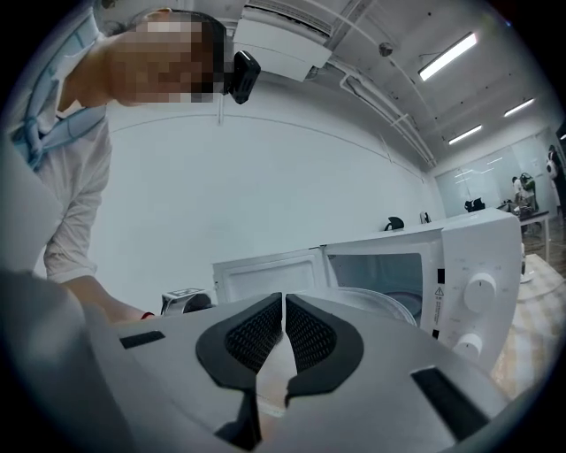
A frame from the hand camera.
**Question:** How far is pixel <373, 195> away from pixel <317, 305>? (Unit: centimetres) Write numbers in words.
**Answer:** one hundred sixty-eight centimetres

**Question:** Let me know the depth of pixel <373, 195>. (Unit: centimetres) Write numbers in words.
**Answer:** one hundred thirty-five centimetres

**Question:** Is pixel <342, 215> further back in the scene than pixel <393, 197>?
**Answer:** no

**Question:** From where the camera stands, is pixel <349, 136> or pixel <317, 305> closer?
**Answer:** pixel <317, 305>

**Question:** Camera distance of pixel <192, 253>? (Unit: centimetres) Write numbers in words.
**Answer:** sixty-five centimetres

**Question:** how far pixel <192, 253> from pixel <393, 197>
(Unit: centimetres) Write numbers in words.
**Answer:** two hundred thirty-one centimetres

